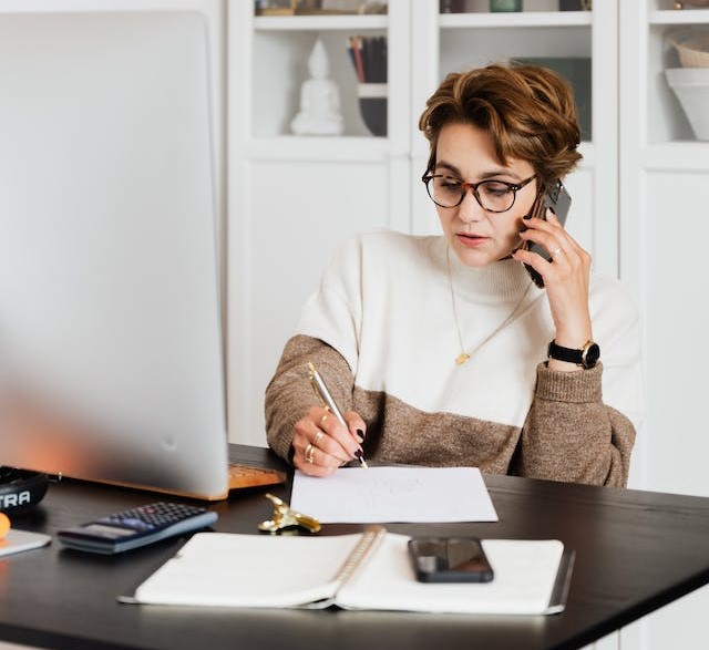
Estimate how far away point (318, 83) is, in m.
4.264
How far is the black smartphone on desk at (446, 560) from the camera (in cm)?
186.8
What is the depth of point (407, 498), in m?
2.176
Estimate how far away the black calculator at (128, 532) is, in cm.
199.7
